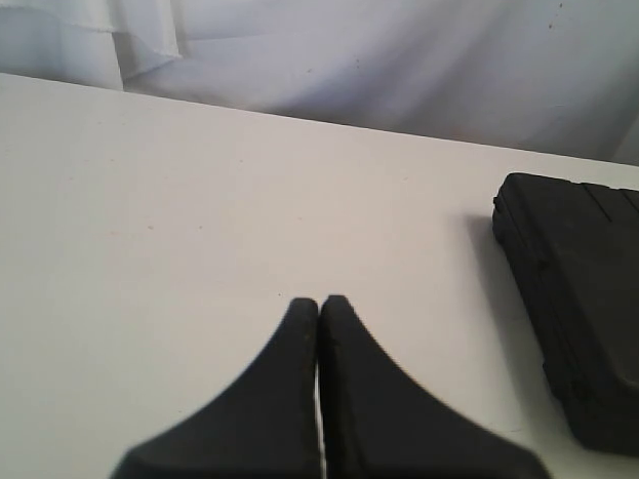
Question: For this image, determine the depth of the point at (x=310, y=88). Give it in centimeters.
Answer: The camera is 77.4cm from the point at (x=310, y=88).

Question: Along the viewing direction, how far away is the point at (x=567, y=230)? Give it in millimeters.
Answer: 399mm, roughly.

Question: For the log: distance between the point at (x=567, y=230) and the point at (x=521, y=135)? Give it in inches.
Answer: It's about 17.8in.

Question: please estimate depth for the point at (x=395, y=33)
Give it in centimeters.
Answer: I'd say 72.0cm.

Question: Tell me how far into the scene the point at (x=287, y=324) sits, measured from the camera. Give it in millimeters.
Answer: Estimated at 100mm.

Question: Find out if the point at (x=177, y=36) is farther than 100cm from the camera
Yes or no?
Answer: No.

